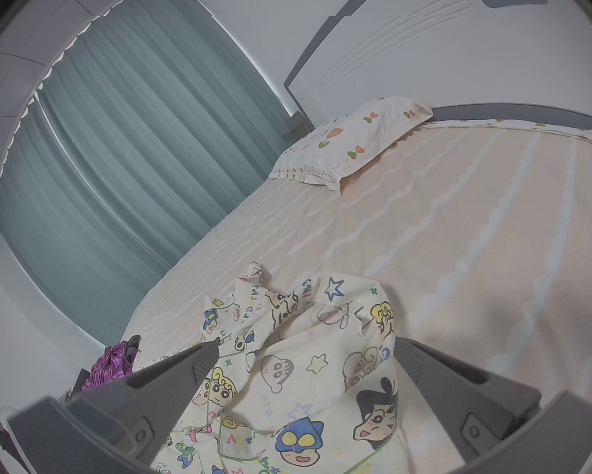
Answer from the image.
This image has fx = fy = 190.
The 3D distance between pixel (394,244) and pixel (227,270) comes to 415 mm.
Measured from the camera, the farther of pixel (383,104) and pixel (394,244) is pixel (383,104).
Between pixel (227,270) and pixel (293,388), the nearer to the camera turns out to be pixel (293,388).
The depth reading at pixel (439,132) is 350 mm.
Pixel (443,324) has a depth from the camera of 115 mm.
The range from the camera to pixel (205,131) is 1254 mm.
